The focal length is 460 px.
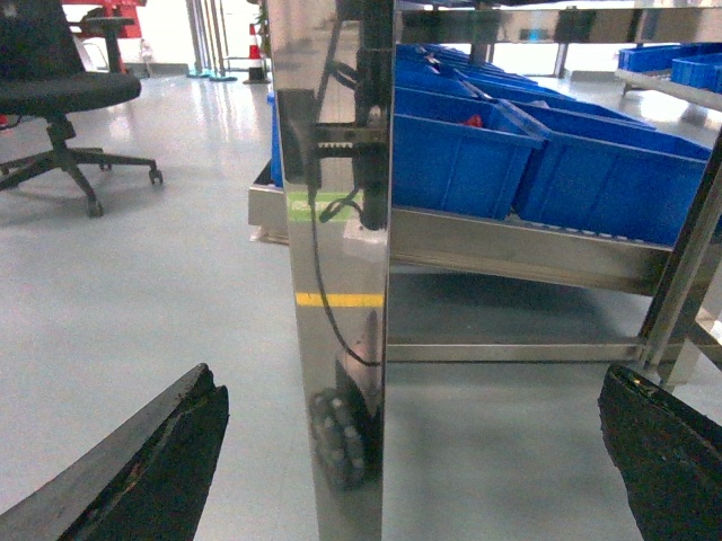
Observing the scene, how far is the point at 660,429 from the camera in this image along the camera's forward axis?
0.081 metres

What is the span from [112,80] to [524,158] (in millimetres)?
1544

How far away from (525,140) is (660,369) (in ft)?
1.677

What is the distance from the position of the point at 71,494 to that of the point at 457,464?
75.8cm

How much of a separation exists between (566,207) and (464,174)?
21.6 cm

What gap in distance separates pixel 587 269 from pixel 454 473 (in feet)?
1.525

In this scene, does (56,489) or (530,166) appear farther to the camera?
(530,166)

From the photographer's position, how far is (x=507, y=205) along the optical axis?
0.853 meters

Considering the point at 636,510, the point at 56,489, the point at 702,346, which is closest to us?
the point at 56,489

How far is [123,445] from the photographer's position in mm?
72

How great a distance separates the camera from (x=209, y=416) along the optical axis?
0.300 feet

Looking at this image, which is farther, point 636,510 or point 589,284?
point 589,284

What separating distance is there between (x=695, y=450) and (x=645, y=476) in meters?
0.014

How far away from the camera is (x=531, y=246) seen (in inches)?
33.40

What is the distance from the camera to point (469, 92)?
125.8 centimetres

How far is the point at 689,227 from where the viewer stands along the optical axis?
76.8 centimetres

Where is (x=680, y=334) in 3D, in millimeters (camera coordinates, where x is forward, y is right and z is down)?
(803, 557, 94)

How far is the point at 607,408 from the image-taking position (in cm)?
9.8

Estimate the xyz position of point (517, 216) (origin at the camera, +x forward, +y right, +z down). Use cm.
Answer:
(88.7, 29.1, -12.8)

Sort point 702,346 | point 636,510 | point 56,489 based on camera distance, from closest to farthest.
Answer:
1. point 56,489
2. point 636,510
3. point 702,346

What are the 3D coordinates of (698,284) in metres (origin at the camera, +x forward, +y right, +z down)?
(0.758, 0.557, 0.004)

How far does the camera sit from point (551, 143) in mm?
788

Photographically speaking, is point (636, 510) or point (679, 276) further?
point (679, 276)
